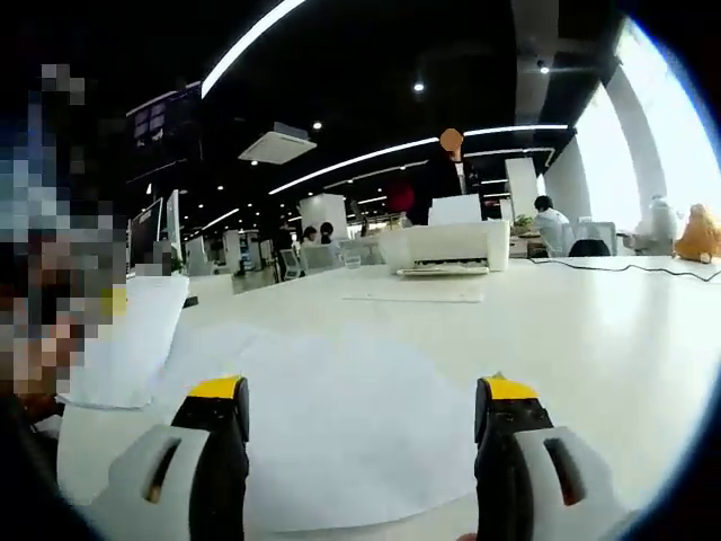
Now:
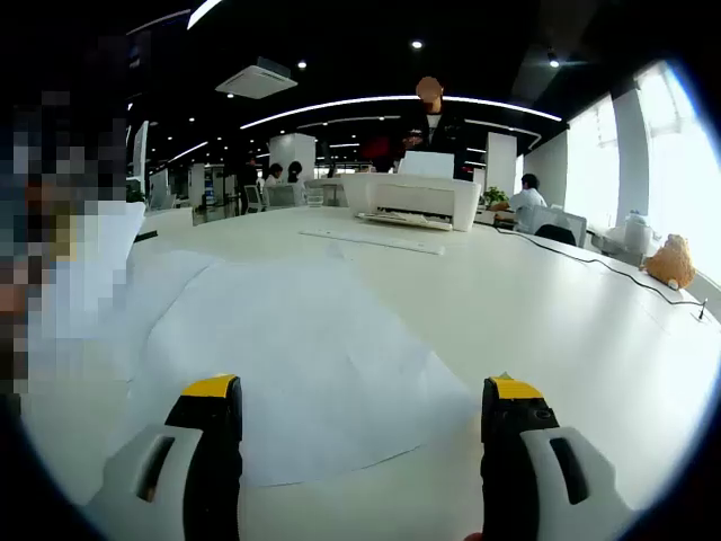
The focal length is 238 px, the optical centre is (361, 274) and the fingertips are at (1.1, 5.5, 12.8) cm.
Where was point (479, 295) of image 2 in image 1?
[523, 337]
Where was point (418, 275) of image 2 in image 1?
[462, 328]
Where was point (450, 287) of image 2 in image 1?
[494, 335]
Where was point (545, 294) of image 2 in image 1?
[587, 318]
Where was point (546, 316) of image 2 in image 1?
[590, 341]
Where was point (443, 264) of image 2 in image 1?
[483, 309]
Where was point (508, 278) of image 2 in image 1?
[548, 310]
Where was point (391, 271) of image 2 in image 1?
[436, 327]
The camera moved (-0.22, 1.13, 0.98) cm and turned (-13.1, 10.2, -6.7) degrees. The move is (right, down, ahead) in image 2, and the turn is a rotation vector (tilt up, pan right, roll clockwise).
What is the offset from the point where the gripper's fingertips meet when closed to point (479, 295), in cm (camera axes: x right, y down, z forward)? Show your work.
Match in image 1: (523, 337)
Lens distortion: too large to triangulate
Depth by eye ≈ 24.0 cm
Right of the camera ≈ 13.1 cm
Down from the camera ≈ 2.4 cm
Offset = (right, down, depth) − fingertips = (13.1, 2.4, 24.0) − (1.1, 5.5, 12.8) = (12.0, -3.1, 11.2) cm
Between the fingers? no
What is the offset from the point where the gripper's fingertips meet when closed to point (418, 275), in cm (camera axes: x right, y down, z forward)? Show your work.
Match in image 1: (462, 328)
Lens distortion: small
Without the rotation = (462, 328) rotated by (13.1, -10.2, 6.7) degrees = (410, 279)
Parallax in x = 410 − 418 = -8 px, too small to triangulate
Depth by eye ≈ 29.2 cm
Right of the camera ≈ 7.2 cm
Down from the camera ≈ 0.2 cm
Offset = (right, down, depth) − fingertips = (7.2, 0.2, 29.2) − (1.1, 5.5, 12.8) = (6.1, -5.3, 16.4) cm
Between the fingers? no
